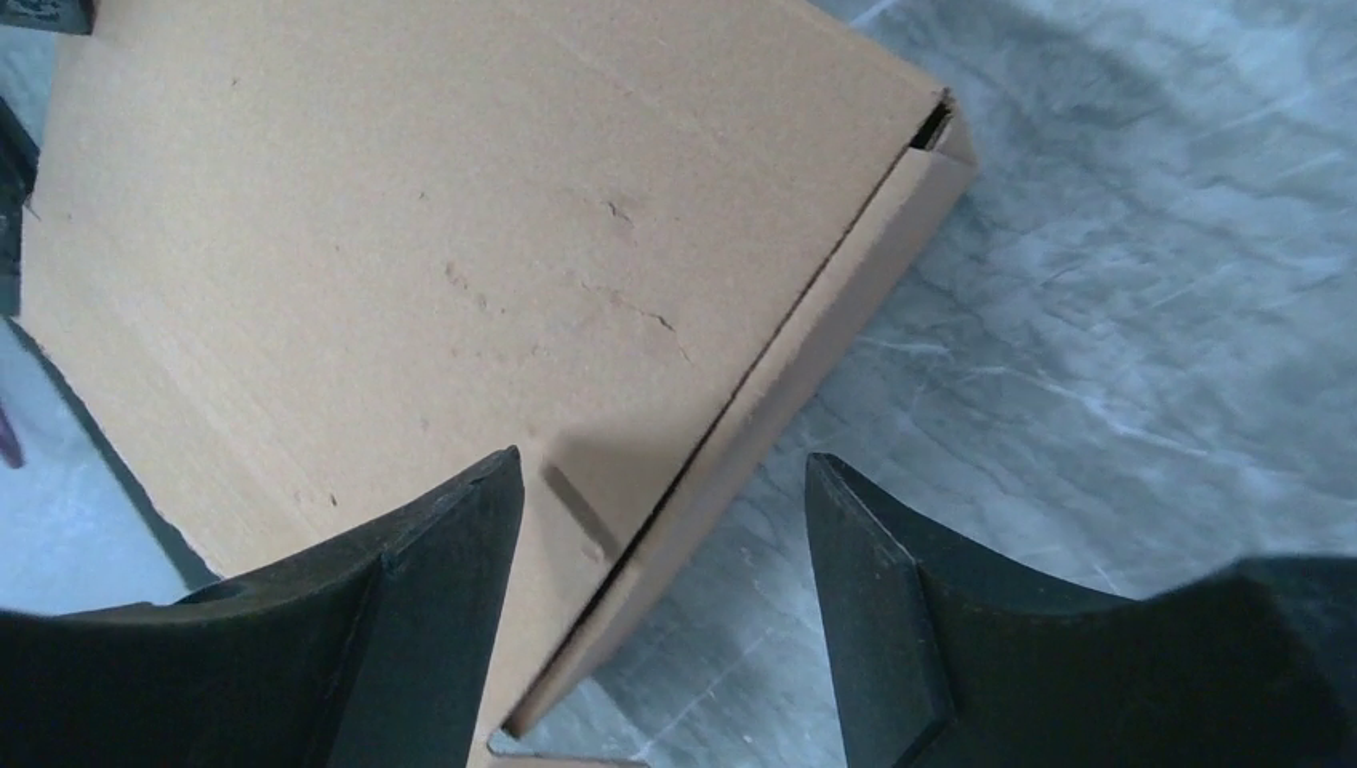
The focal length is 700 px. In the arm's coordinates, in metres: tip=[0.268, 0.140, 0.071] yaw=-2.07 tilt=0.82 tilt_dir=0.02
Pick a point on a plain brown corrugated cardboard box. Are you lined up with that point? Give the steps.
Plain brown corrugated cardboard box: pixel (431, 232)
Spot straight below the gripper: (664, 467)
Error right in the picture ≈ -0.062 m
Error up in the picture ≈ 0.051 m
Picture right, in the arm's axes = (cos(yaw), sin(yaw)) = (cos(-2.07), sin(-2.07)) = (-0.479, -0.878)
Picture up, in the arm's axes = (-sin(yaw), cos(yaw)) = (0.878, -0.479)
Move = error right * picture right + error up * picture up = -0.062 * (-0.479, -0.878) + 0.051 * (0.878, -0.479) = (0.074, 0.030) m
New position = tip + move = (0.268, 0.140) + (0.074, 0.030) = (0.342, 0.170) m
Distance to move = sqrt(0.074^2 + 0.030^2) = 0.080 m
Lined up (within 0.02 m)? 0.080 >= 0.02, so no
